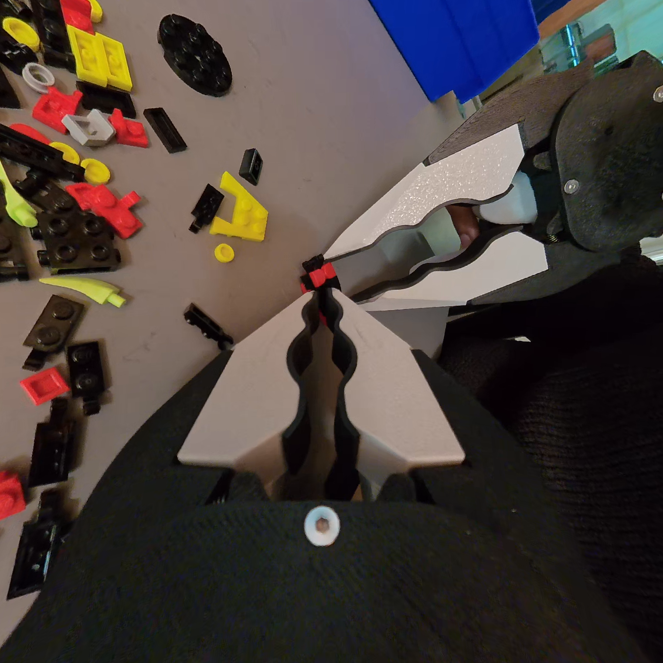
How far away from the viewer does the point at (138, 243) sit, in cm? About 10.6 cm.
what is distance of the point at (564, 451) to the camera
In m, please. About 0.178 m.
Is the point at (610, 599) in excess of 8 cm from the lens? Yep.
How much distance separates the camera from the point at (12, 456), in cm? About 7.8 cm.
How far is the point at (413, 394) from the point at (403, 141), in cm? About 27.6 cm.
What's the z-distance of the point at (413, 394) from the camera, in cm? About 8.1 cm.
